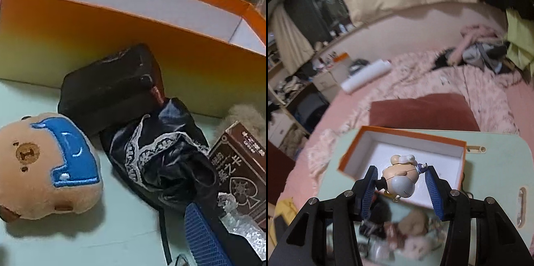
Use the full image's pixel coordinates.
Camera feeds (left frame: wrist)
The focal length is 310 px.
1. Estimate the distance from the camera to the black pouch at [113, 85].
around 164 millimetres
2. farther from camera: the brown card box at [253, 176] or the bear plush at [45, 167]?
the brown card box
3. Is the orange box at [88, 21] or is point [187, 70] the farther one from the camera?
point [187, 70]
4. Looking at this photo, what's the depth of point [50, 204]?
around 132 millimetres
